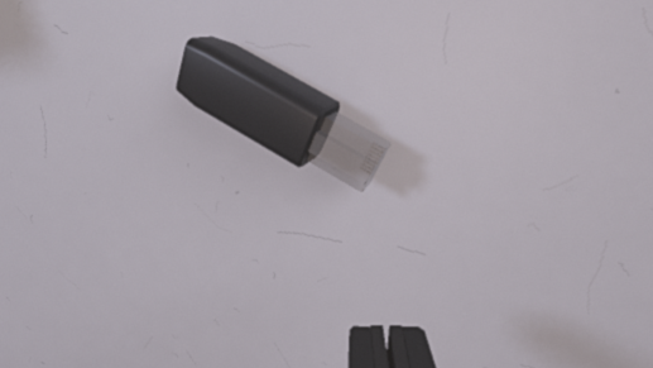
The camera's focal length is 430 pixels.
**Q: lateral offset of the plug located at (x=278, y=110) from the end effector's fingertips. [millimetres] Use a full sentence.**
Laterally, the plug located at (x=278, y=110) lies away from the gripper tips by 21 millimetres left.

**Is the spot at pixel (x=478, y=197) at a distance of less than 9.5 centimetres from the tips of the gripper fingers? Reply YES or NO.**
YES.

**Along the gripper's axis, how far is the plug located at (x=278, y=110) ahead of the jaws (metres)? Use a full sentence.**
In the gripper's forward direction, the gap from the tips to the plug located at (x=278, y=110) measures 0.034 metres.

